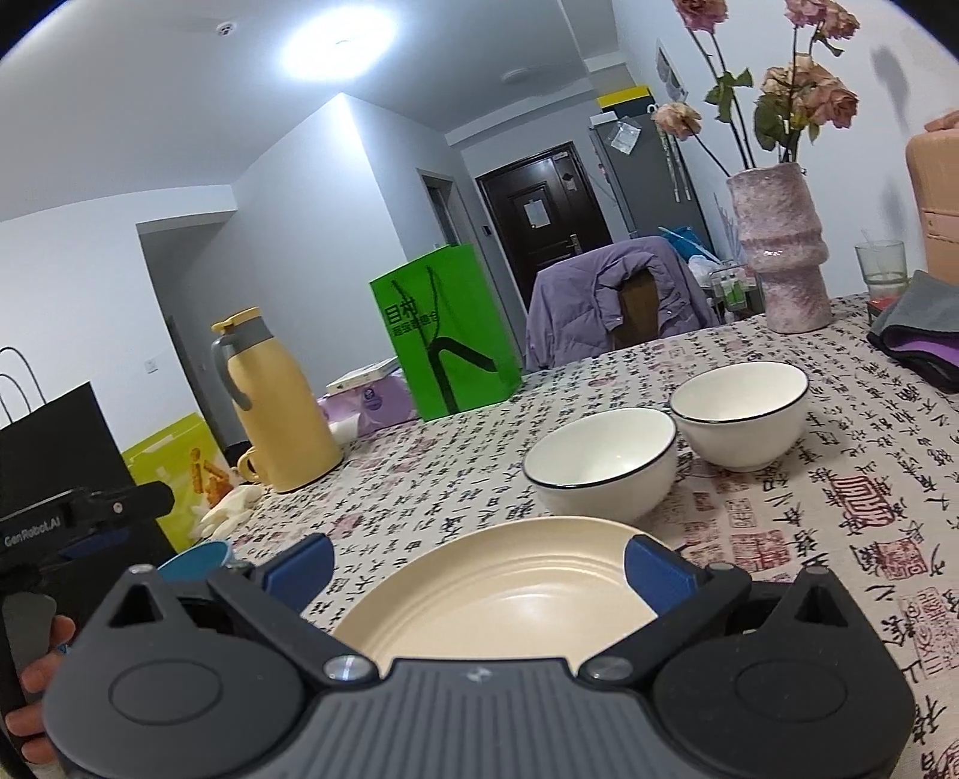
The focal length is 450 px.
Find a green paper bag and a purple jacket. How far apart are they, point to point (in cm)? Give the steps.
Green paper bag: at (437, 307), depth ≈ 71.8 cm
Purple jacket: at (574, 307), depth ≈ 129.9 cm
Gap in the image plane ≈ 39.6 cm
Depth gap = 129.9 − 71.8 = 58.1 cm
Straight-line distance = √(gap in the image plane² + depth gap²) = √(39.6² + 58.1²) = 70.3 cm
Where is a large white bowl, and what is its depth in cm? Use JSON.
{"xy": [617, 480], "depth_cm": 26.0}
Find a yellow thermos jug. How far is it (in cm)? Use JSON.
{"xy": [285, 423], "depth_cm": 68.7}
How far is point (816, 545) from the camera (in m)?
0.201
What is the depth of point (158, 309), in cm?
241.7
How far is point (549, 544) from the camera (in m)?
0.265
